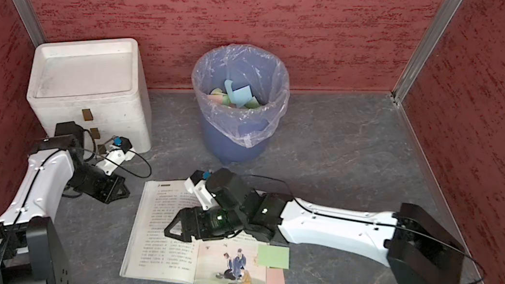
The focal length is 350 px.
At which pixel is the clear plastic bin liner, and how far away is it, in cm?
(258, 71), 99.2 cm
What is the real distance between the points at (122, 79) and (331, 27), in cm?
63.5
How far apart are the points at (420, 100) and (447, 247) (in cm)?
80.3
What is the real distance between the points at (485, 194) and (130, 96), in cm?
92.4
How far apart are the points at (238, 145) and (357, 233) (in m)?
0.43
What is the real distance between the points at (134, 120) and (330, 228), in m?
0.59
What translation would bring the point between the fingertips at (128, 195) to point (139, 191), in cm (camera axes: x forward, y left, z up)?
13.9, 0.4, -1.7
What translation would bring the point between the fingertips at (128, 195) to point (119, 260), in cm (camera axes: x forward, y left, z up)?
1.3, 2.7, -16.1
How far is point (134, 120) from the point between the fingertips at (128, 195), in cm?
20.4
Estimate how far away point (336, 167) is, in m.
1.04
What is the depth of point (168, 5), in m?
1.01
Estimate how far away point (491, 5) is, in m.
0.86
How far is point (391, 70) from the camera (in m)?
1.20
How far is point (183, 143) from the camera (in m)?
1.09
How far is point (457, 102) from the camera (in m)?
0.98
